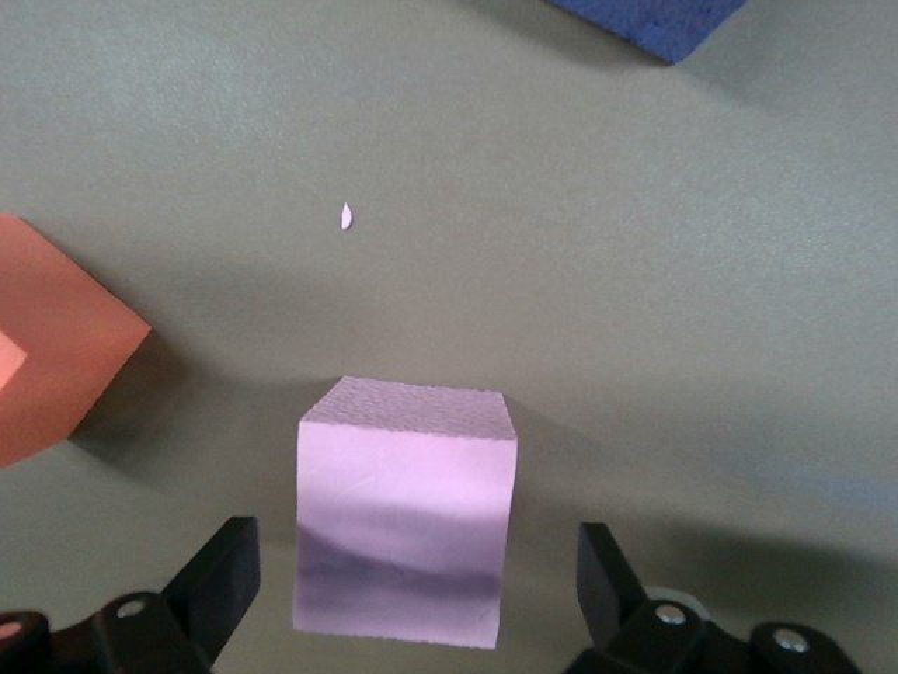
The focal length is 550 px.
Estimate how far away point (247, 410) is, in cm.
20.3
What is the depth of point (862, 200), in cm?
18.9
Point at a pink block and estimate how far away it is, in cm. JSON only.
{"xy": [407, 476], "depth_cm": 14.4}
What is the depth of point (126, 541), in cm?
21.2
